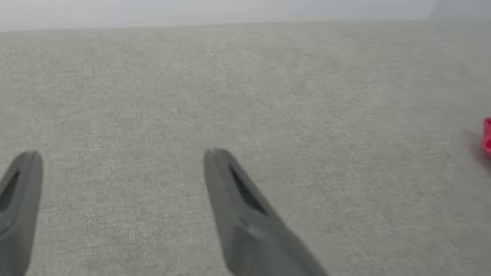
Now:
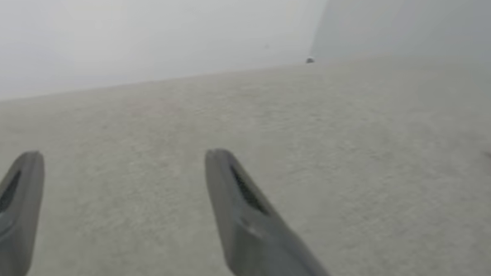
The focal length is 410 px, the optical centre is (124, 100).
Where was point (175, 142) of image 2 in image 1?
[287, 53]
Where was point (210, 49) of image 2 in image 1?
[328, 5]
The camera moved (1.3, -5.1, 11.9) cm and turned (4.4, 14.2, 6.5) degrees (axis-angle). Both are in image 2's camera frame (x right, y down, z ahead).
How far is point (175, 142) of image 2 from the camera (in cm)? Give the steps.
In image 1: (287, 53)
Lens distortion: small
Without the rotation = (287, 53) rotated by (-4.4, -14.2, -6.5) degrees = (173, 75)
Shift in y = 75 − 142 = -67 px
Pixels from centre = 75 − 100 = -25 px
Depth = (focal length × move down − pixels from centre × move ahead) ÷ shift = (410 × (-5.1) − (-25) × 11.9) ÷ (-67) = (-2091 − (-297.5)) ÷ (-67) = -1793.5 ÷ (-67) = 26.8 cm
